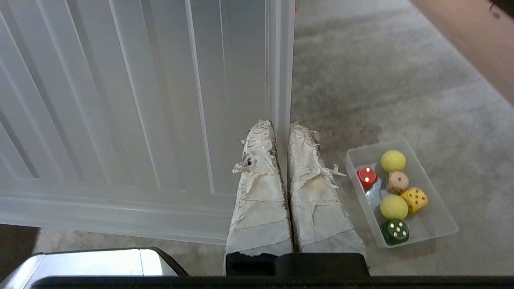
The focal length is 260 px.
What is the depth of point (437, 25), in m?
1.072
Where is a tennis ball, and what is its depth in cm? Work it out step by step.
Position in the image: (393, 204)
Endpoints: (380, 207), (407, 207)
Span in pixels = 407 − 380 = 27 px
Physical span ≈ 6.5 cm
Distance from the camera = focal length × physical span ÷ span in pixels = 260 × 6.5 ÷ 27 = 62.6 cm
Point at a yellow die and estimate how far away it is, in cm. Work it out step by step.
Position in the image: (415, 197)
Endpoints: (407, 203), (424, 193)
Span in pixels = √((424 − 407)² + (203 − 193)²) = 20 px
Physical span ≈ 5.2 cm
Distance from the camera = focal length × physical span ÷ span in pixels = 260 × 5.2 ÷ 20 = 67.6 cm
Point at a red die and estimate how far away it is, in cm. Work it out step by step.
Position in the image: (368, 178)
Endpoints: (363, 167), (372, 186)
Span in pixels = √((372 − 363)² + (186 − 167)²) = 21 px
Physical span ≈ 5.3 cm
Distance from the camera = focal length × physical span ÷ span in pixels = 260 × 5.3 ÷ 21 = 65.6 cm
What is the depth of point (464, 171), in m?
0.741
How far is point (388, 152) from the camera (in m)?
0.724
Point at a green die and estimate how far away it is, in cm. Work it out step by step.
Position in the image: (395, 230)
Endpoints: (383, 235), (407, 227)
Span in pixels = √((407 − 383)² + (235 − 227)²) = 25 px
Physical span ≈ 6.0 cm
Distance from the camera = focal length × physical span ÷ span in pixels = 260 × 6.0 ÷ 25 = 62.4 cm
